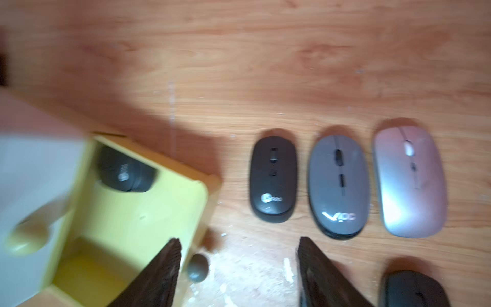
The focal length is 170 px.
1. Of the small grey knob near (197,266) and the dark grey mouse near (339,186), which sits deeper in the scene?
the small grey knob
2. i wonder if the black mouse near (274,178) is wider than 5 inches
no
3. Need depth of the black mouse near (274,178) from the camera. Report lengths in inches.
7.8 inches
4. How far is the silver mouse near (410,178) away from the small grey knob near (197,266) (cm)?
25.2 centimeters
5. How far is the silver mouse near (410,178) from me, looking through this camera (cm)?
17.4 centimeters
